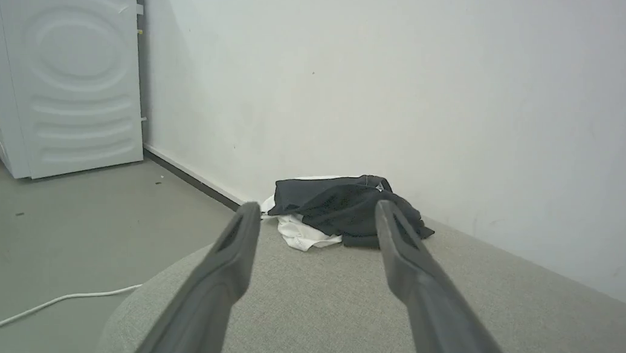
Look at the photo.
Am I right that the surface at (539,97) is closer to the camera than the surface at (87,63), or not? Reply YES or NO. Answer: YES
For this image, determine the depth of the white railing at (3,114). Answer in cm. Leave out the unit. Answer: can't see any white railing
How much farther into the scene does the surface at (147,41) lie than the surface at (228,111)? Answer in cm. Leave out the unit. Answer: 20.5
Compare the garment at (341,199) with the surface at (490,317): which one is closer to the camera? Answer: surface at (490,317)
